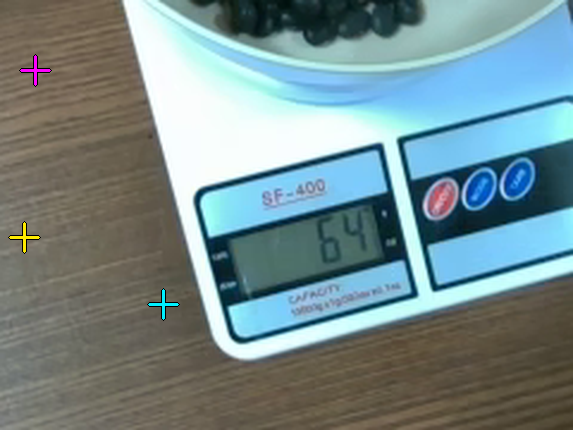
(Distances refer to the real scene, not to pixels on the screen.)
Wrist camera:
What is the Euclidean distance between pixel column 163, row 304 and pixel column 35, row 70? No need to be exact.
About 97 millimetres, straight-line.
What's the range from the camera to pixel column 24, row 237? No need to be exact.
285 millimetres.
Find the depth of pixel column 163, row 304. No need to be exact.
Looks like 285 millimetres.
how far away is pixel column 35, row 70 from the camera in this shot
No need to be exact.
I'd estimate 292 millimetres.
